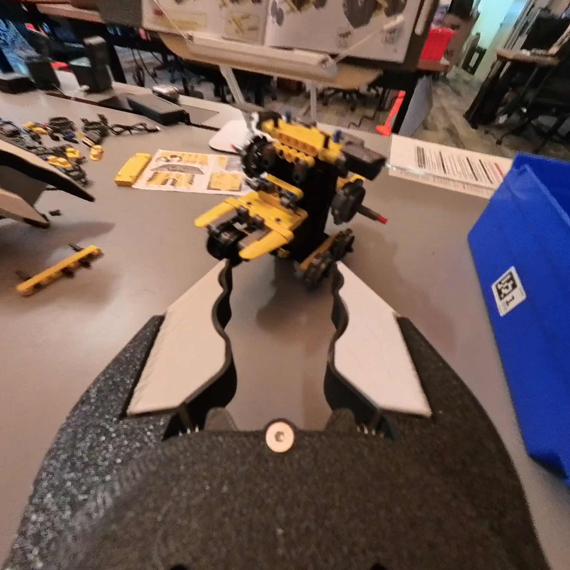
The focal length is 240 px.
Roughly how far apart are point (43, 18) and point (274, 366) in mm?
2857

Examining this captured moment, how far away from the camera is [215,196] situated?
342 millimetres

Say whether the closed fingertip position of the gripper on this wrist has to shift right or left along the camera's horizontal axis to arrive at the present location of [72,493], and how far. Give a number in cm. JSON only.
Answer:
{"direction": "left", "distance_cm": 4.2}

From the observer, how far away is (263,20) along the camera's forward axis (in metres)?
0.307

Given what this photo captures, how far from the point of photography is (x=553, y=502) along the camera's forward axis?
0.500 ft

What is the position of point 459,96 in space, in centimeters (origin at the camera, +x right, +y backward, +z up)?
(305.8, -418.6, 330.3)

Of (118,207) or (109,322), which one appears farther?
(118,207)

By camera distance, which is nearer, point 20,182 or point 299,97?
point 20,182

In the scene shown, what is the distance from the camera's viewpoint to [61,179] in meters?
0.251

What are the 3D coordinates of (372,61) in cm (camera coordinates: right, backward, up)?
(10.9, -29.9, 28.0)

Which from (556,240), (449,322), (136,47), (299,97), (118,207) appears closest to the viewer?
(556,240)

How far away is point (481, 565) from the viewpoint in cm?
3.7

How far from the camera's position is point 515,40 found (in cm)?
405.0

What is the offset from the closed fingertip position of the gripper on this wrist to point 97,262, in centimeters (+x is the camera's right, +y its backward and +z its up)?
(-19.2, -9.2, 0.8)

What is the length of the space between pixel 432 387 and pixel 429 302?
8.44 inches

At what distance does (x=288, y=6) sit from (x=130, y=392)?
0.429 metres

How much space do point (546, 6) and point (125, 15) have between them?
707.3cm

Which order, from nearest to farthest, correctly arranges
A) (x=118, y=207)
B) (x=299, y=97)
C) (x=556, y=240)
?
(x=556, y=240) < (x=118, y=207) < (x=299, y=97)

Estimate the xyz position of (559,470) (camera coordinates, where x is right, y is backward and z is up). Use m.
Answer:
(0.188, -0.164, -0.127)

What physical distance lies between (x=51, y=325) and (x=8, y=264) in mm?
98

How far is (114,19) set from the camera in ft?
1.163

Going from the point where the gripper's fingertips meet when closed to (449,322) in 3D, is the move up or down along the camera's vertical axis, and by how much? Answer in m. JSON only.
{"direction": "down", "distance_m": 0.051}

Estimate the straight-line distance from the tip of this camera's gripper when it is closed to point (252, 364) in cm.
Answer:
9.2

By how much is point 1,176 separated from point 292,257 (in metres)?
0.304

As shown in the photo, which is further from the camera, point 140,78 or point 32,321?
point 140,78

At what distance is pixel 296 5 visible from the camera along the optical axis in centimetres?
28.5

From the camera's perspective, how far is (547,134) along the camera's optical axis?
9.361 ft
